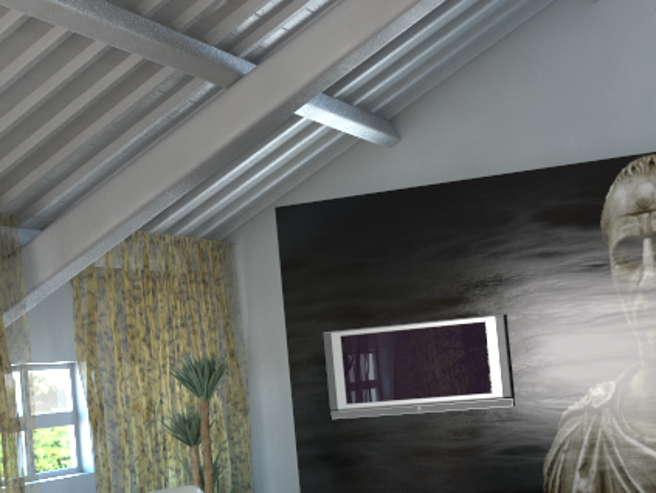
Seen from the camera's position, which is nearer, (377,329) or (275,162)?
(377,329)

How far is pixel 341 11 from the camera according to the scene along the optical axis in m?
8.53

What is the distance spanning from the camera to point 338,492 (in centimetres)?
1006

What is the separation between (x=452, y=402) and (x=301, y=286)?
4.68ft

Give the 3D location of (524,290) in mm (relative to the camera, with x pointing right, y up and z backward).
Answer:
(1350, -309, -9651)

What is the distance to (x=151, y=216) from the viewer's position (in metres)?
9.19

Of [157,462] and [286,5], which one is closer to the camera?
[286,5]

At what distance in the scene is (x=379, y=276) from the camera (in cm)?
1004

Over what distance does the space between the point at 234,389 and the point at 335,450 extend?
1510 cm

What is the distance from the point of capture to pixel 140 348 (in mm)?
20238

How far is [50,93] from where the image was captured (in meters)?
8.01

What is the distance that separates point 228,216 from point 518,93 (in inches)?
103

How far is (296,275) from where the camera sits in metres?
10.3

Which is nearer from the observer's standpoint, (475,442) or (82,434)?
(475,442)

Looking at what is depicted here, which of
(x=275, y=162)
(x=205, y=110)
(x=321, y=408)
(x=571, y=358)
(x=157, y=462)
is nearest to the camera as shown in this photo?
(x=205, y=110)

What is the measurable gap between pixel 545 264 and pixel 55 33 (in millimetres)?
3880

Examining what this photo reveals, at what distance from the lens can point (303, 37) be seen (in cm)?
861

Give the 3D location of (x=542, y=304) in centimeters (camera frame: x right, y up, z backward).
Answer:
(146, -40, -961)

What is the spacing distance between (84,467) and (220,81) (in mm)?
4145

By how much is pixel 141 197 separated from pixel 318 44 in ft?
5.03

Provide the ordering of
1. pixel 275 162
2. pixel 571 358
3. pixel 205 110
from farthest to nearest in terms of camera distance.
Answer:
pixel 275 162
pixel 571 358
pixel 205 110

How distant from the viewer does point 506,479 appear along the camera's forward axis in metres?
9.62

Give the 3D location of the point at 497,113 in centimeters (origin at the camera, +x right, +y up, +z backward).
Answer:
(138, 108, -1152)
